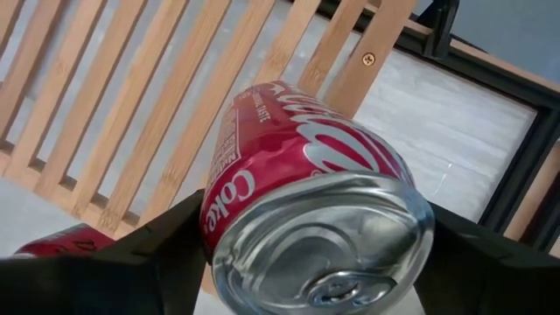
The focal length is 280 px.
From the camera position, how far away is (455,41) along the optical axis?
12.55 inches

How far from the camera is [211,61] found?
0.659 ft

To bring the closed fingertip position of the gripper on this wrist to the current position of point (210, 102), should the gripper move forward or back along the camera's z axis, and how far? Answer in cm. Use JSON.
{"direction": "forward", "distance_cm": 9.2}

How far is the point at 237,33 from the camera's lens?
19.6 centimetres

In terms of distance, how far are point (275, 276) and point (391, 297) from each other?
0.116 feet

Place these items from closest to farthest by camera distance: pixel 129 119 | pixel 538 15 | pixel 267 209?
pixel 267 209 < pixel 129 119 < pixel 538 15

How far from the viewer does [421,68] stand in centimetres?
34.5

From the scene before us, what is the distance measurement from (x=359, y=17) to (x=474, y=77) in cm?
22.1

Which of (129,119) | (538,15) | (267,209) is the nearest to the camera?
(267,209)

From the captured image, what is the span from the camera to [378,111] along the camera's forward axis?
13.92 inches

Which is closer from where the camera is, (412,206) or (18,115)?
(412,206)

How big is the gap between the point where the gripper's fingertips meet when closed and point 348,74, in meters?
0.12

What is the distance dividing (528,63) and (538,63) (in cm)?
1.2

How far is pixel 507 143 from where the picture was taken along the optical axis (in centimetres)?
34.4

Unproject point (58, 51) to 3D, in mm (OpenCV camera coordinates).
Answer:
(-160, -77, 206)

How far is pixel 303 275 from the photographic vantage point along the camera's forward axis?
2.99 inches

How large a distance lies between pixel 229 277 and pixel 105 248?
3.1 centimetres

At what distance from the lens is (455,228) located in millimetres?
74

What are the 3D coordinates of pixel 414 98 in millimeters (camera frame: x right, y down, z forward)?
(165, -73, 349)

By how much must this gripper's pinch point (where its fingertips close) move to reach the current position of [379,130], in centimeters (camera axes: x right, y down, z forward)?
(11.4, -5.2, 24.5)

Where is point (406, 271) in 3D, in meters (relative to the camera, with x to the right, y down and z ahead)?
(0.035, 0.031, 0.079)

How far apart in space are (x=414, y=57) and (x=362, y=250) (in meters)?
0.33

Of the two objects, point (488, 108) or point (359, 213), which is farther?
point (488, 108)

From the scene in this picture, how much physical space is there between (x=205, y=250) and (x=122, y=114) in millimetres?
165

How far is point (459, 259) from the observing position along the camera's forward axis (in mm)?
71

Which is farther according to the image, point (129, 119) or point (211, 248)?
point (129, 119)

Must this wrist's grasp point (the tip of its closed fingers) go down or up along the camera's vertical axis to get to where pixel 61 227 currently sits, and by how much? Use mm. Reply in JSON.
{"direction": "down", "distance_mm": 80}
